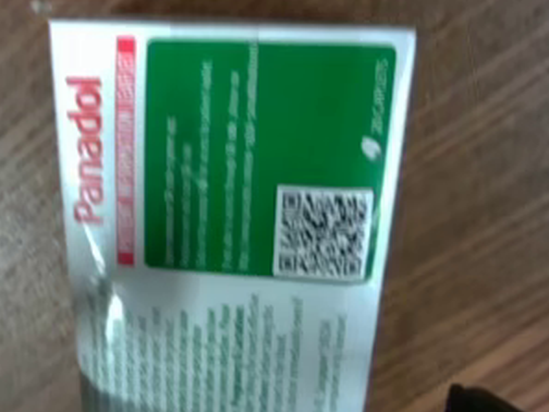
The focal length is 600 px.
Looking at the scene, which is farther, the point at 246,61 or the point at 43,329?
the point at 43,329

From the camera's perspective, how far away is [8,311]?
12.4 centimetres

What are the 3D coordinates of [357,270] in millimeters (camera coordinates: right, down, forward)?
(12, 9, 90)

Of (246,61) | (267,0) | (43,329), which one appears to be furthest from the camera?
(43,329)

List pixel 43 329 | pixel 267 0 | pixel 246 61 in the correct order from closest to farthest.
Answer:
pixel 246 61 < pixel 267 0 < pixel 43 329

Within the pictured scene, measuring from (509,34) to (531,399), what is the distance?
0.07m

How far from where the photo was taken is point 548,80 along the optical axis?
0.11 meters

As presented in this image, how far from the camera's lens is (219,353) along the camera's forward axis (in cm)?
9.5

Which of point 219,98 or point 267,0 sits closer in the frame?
point 219,98

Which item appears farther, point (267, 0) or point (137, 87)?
point (267, 0)

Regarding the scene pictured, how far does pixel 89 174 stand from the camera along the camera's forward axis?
0.287ft

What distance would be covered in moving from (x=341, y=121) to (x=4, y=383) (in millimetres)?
98

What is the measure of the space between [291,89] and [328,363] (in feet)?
0.14

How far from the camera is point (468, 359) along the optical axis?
4.95 inches

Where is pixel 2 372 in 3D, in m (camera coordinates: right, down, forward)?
(-0.061, 0.037, 0.129)

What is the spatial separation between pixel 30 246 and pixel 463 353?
91mm

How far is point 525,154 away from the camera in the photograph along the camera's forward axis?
0.11 meters

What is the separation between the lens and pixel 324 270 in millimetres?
90

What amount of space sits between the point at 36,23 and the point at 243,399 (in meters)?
0.08

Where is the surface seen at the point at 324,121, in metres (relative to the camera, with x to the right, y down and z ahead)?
(0.007, -0.012, 0.083)

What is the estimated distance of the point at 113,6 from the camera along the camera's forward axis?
105 millimetres

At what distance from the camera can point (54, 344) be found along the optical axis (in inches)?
4.98

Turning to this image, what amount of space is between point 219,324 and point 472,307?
56mm
